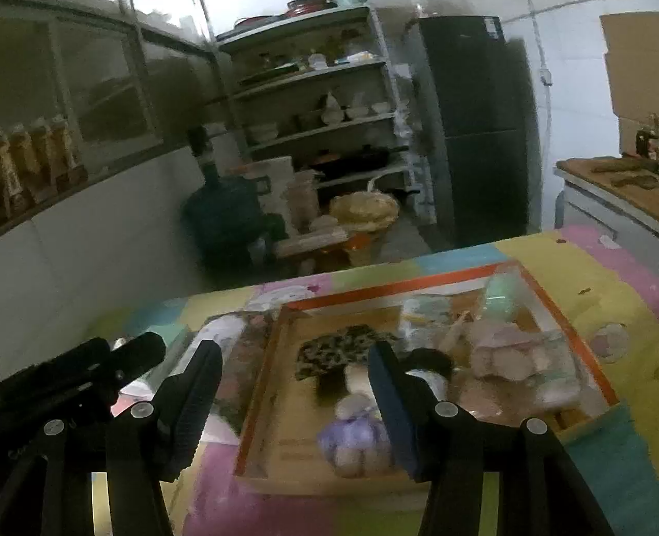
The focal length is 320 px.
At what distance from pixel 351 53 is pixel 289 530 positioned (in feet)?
7.453

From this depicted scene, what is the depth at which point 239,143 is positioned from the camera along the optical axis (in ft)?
5.945

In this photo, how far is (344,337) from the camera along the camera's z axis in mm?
286

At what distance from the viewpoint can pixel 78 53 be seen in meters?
0.581

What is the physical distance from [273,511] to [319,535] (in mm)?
43

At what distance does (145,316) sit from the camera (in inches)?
19.85

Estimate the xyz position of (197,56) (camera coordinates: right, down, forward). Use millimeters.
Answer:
(-817, -1369, 1599)

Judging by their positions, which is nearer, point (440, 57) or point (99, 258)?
point (99, 258)

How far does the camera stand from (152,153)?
3.077 feet

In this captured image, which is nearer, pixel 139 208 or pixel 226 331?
pixel 226 331

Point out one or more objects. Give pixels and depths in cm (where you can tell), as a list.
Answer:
- orange-rimmed wooden tray [268,376]: 29.6 cm
- black-and-white patterned cloth [340,350]: 27.7 cm
- mat-covered table [640,350]
- pink plush [506,355]: 19.7 cm
- purple-and-cream plush [356,443]: 20.7 cm

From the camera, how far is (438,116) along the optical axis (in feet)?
5.354

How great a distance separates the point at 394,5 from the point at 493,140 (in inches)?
46.57

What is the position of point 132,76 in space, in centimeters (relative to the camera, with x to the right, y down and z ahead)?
(-75.1, -75.5, 90.7)

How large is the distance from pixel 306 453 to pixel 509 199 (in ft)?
7.036

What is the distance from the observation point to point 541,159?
5.666ft

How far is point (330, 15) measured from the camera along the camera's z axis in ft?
4.966

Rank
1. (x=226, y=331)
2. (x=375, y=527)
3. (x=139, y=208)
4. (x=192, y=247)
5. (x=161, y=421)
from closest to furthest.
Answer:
(x=161, y=421)
(x=375, y=527)
(x=226, y=331)
(x=139, y=208)
(x=192, y=247)
